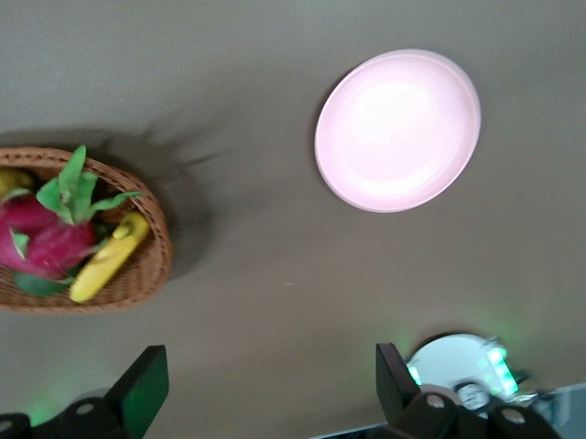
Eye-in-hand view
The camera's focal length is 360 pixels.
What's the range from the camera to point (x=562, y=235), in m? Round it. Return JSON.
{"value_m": 0.53}
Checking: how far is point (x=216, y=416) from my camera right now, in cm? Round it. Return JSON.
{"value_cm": 75}
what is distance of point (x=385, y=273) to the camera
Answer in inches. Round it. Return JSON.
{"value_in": 22}
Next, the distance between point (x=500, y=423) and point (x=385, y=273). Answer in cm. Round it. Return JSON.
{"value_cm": 48}
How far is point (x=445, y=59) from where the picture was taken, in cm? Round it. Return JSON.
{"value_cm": 40}
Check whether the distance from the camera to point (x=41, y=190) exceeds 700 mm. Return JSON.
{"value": false}
